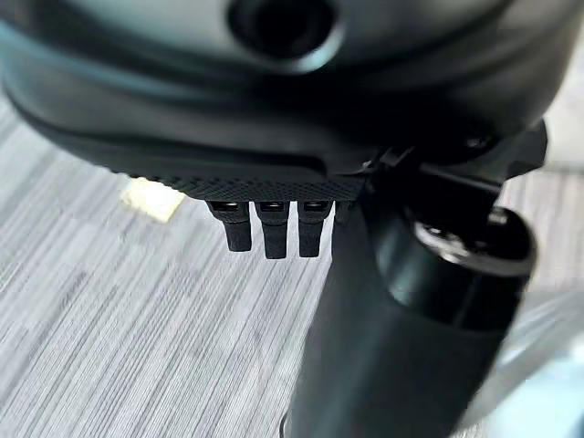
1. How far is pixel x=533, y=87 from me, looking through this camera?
The camera is 5.5 cm from pixel x=533, y=87.
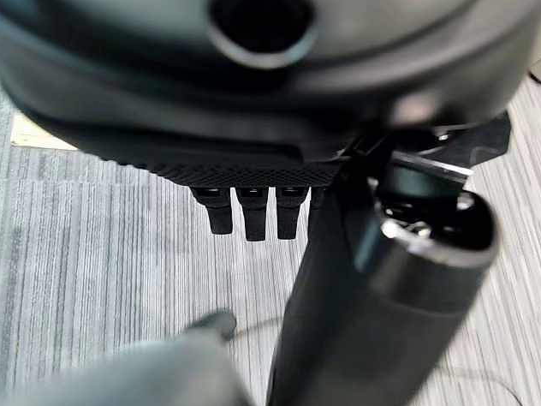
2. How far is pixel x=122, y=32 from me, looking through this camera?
The camera is 4.4 cm from pixel x=122, y=32.
